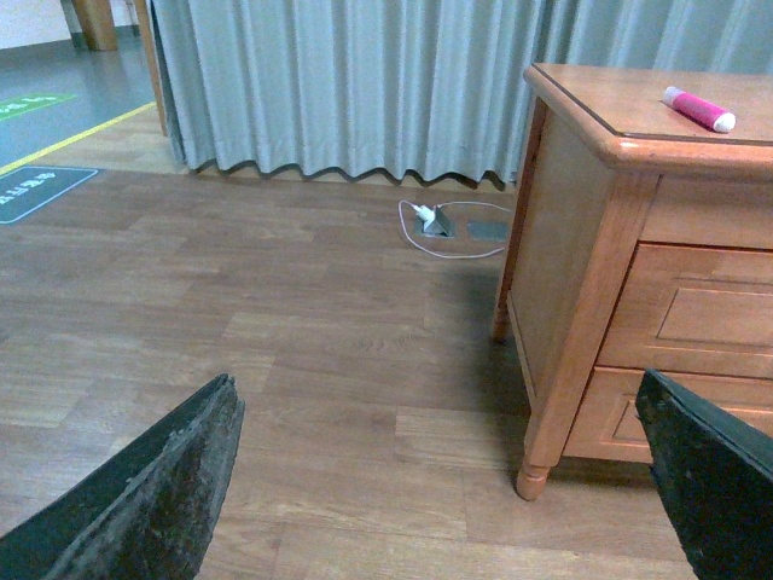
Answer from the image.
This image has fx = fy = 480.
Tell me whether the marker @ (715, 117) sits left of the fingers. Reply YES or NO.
NO
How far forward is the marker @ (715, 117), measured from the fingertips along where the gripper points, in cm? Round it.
About 34 centimetres, forward only.
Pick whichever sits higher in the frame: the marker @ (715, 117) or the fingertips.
The marker @ (715, 117) is higher in the frame.
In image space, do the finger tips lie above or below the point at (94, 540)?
In the photo, the finger tips are above the point at (94, 540).
